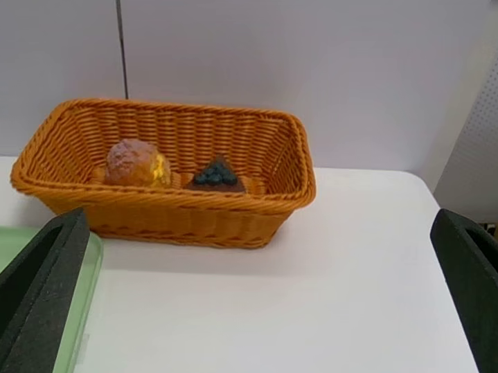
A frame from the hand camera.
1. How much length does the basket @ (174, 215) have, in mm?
290 millimeters end to end.
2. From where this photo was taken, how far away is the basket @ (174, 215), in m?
Approximately 0.439 meters.
